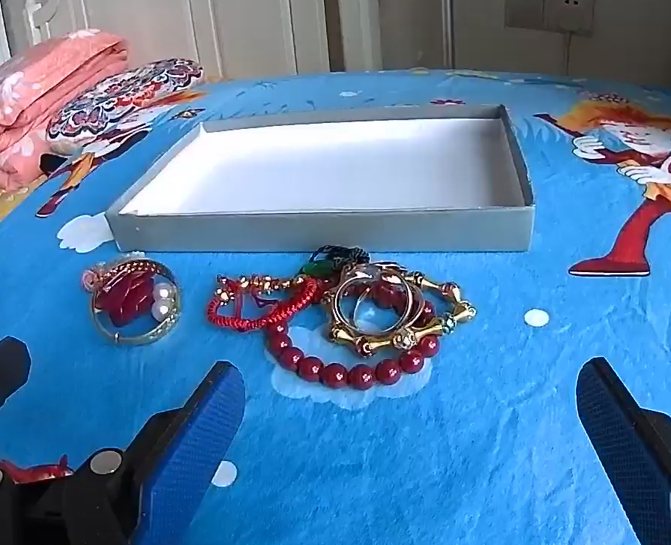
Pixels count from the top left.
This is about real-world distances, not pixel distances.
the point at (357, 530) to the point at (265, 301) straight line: 0.13 m
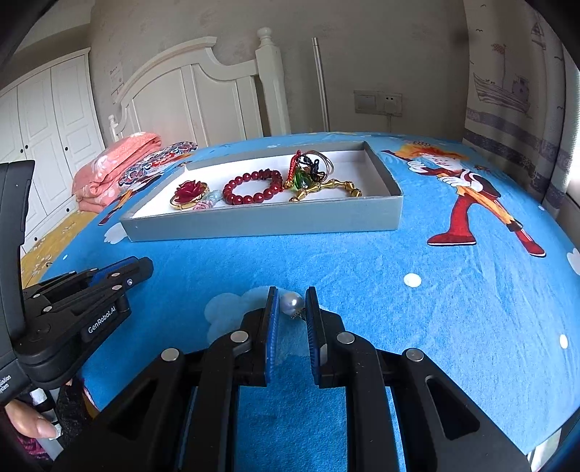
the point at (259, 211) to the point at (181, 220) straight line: 0.08 m
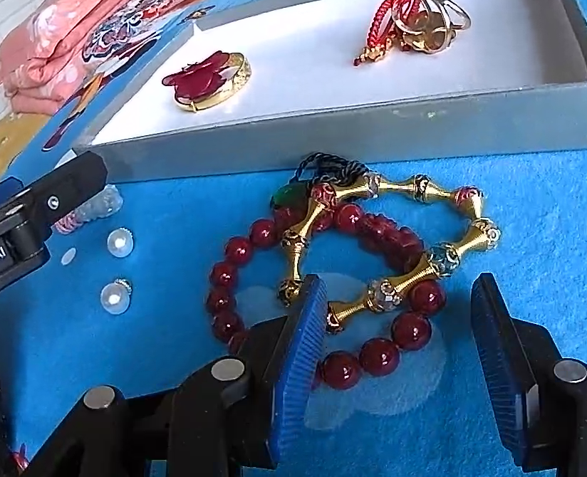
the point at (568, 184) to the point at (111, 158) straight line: 0.24 m
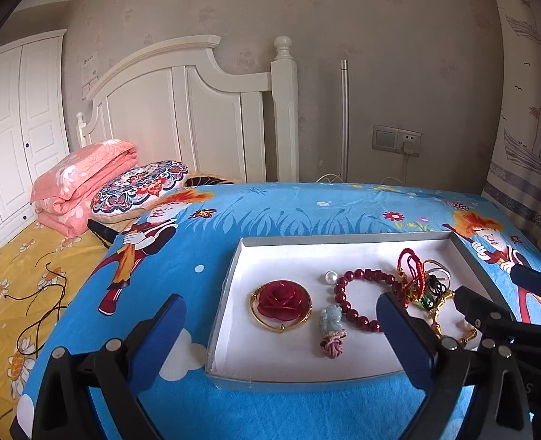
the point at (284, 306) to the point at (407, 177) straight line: 0.75 m
